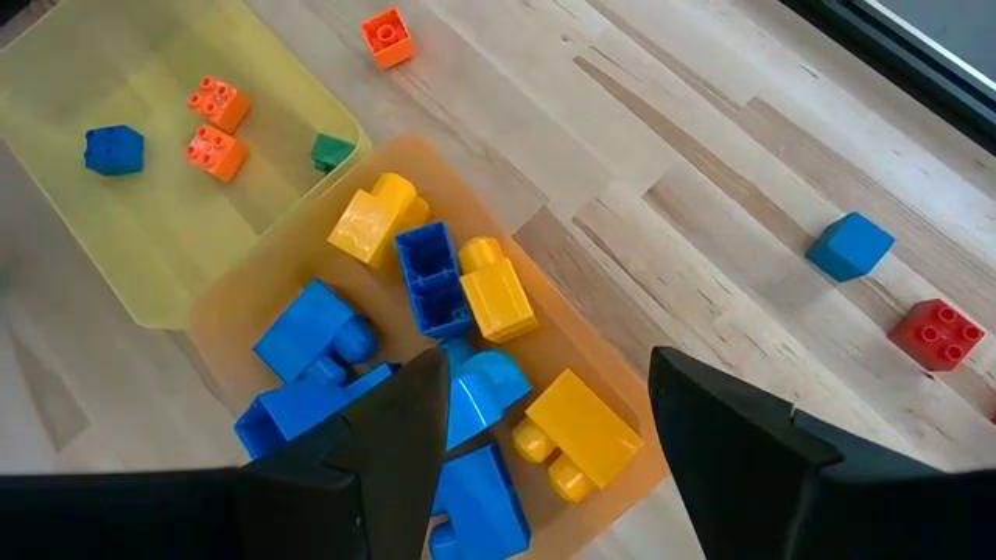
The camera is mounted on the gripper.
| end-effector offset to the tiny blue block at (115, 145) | Left by 32 cm, then up by 2 cm, then forward by 31 cm |
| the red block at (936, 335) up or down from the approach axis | Down |
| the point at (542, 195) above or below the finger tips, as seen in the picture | Above |
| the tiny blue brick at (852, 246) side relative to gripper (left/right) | Right |
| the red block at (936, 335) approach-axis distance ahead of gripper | 18 cm |
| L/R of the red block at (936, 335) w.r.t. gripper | Right |
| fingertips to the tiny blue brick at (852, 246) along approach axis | 20 cm |
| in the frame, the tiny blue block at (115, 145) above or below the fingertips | Above |
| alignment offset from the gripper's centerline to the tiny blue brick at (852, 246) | Right by 20 cm, then down by 3 cm |
